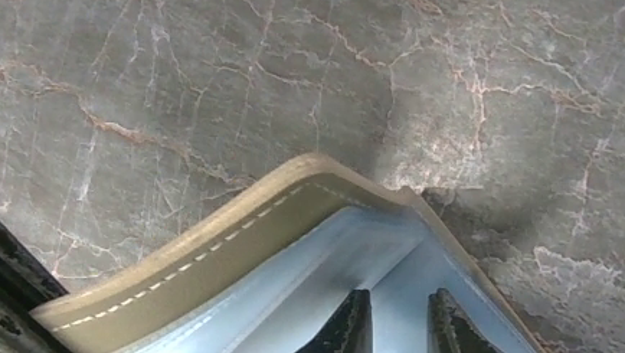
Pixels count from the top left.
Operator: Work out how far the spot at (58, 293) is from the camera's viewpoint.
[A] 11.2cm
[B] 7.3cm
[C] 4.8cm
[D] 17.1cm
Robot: [A]
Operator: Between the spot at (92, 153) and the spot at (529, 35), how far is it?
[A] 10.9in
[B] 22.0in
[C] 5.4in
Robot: [C]
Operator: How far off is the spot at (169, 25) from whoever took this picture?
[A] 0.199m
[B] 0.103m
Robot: [A]
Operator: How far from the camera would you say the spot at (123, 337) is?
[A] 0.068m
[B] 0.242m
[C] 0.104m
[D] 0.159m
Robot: [C]
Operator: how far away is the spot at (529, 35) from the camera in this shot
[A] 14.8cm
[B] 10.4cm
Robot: [A]
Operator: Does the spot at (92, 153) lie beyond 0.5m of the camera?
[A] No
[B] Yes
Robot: [A]
